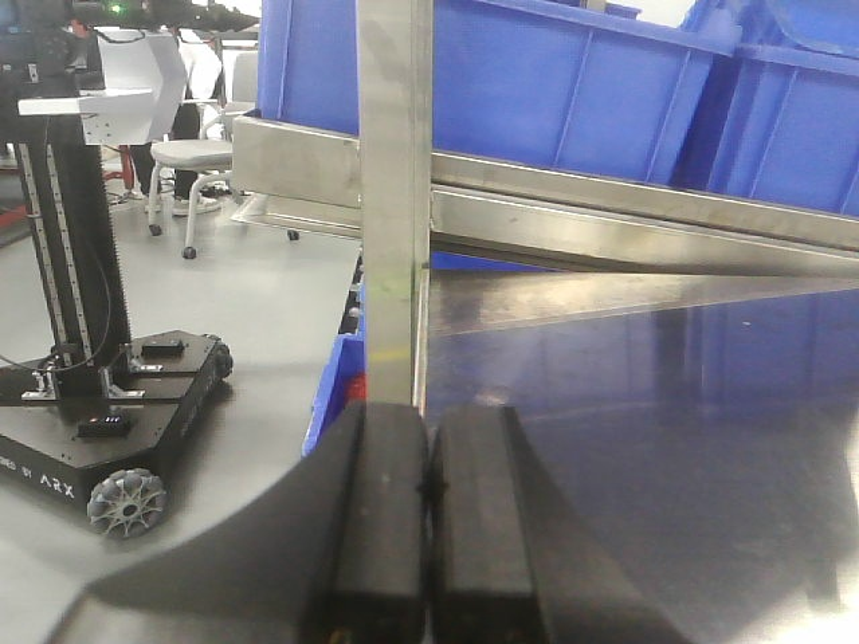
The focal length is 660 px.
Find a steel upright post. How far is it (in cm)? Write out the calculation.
Position in the image: (392, 201)
Opposite edges: (361, 204), (430, 204)
Apparent size = 430 - 361 = 69 px
True size ≈ 6.3 cm
Distance = focal length × true size / apparent size = 660 × 6.3 / 69 = 60.3 cm
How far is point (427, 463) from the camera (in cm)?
9.9
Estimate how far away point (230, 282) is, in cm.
266.2
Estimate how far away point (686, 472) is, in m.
0.323
